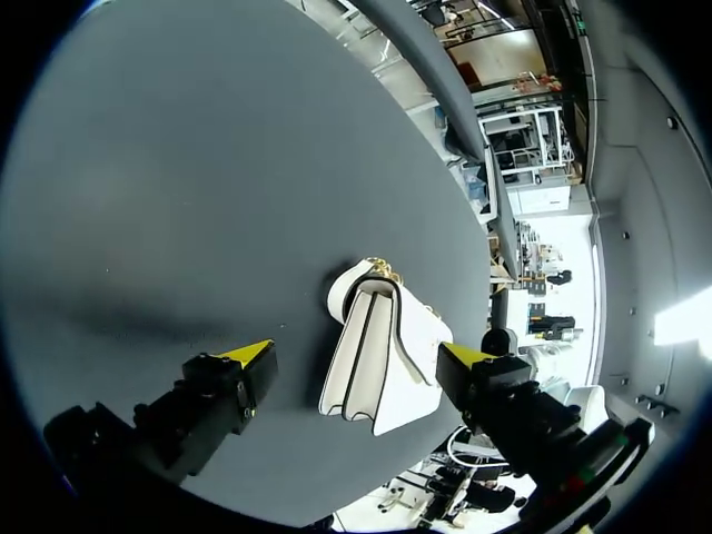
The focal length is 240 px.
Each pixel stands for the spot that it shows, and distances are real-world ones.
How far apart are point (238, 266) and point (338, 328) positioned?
0.388 feet

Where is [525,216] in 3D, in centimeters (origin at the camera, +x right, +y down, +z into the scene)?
(393.6, -111.1, 434.8)

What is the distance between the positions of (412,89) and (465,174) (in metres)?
1.803

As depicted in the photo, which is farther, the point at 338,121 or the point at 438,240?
the point at 438,240

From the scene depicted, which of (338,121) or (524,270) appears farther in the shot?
(524,270)

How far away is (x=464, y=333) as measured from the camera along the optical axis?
0.543 m

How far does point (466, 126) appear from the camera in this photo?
861 mm

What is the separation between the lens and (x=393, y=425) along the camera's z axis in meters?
0.165

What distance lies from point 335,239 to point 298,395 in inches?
6.15

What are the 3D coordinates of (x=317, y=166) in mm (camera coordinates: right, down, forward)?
(-38, -98, 219)

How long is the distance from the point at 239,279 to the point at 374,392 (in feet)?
0.451

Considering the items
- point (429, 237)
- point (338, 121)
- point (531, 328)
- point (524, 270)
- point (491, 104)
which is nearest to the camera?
point (338, 121)

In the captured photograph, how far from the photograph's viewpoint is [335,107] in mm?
239

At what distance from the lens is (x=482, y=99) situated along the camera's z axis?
225.0 cm

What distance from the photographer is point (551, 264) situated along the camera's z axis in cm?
425.2

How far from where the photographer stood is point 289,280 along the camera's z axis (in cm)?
19.4

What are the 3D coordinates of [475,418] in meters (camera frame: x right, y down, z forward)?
(0.044, 0.057, 0.064)

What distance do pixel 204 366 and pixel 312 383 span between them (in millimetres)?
158

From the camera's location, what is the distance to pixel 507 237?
5.091ft

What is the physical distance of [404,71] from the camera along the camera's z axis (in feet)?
6.506

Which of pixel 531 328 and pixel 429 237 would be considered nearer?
pixel 429 237

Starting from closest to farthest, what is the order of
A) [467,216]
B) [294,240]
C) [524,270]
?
[294,240]
[467,216]
[524,270]

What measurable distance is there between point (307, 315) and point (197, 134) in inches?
7.16
